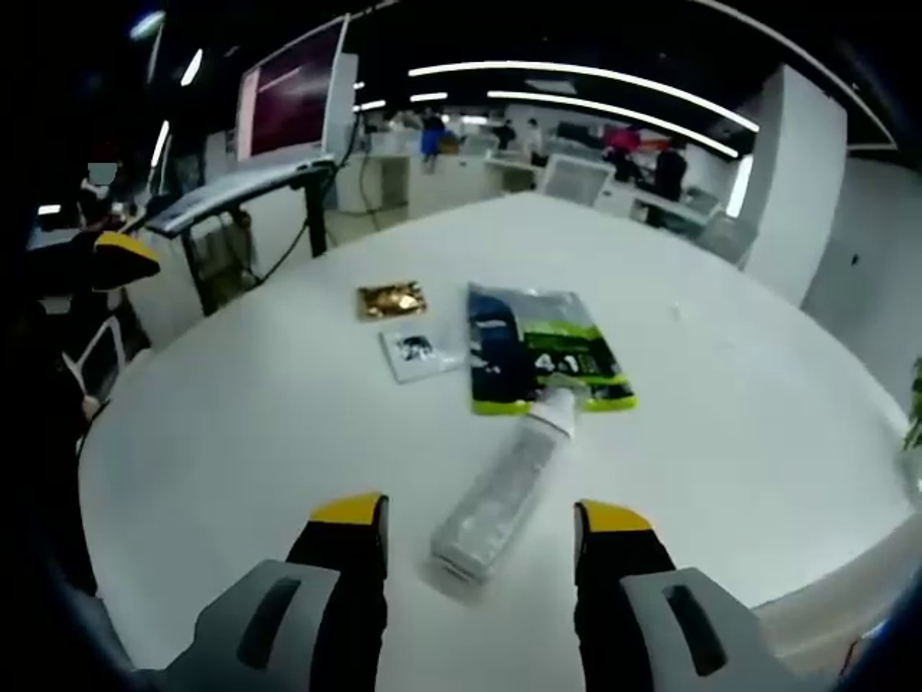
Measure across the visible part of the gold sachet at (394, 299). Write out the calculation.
Physical span ≈ 6.1 cm
Edge pixels: (357, 305), (422, 296)
Apparent span = √((422 - 357)² + (305 - 296)²) = 66 px
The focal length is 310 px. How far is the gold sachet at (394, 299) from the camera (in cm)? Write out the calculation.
Distance = focal length · physical span / apparent span = 310 · 6.1 / 66 = 28.7 cm
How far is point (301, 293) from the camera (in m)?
0.28
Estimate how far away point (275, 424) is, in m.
0.16
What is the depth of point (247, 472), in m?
0.13
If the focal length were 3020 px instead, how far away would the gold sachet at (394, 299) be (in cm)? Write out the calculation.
Distance = focal length · physical span / apparent span = 3020 · 6.1 / 66 = 279.1 cm
